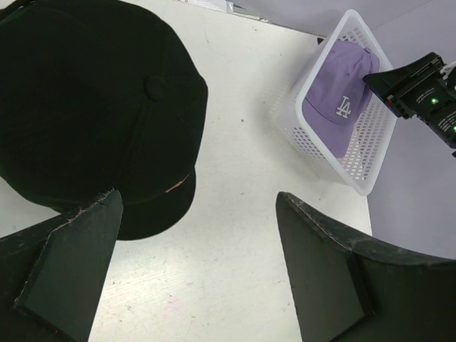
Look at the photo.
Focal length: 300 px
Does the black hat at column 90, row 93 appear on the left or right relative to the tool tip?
Left.
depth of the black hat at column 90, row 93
~18.1 cm.
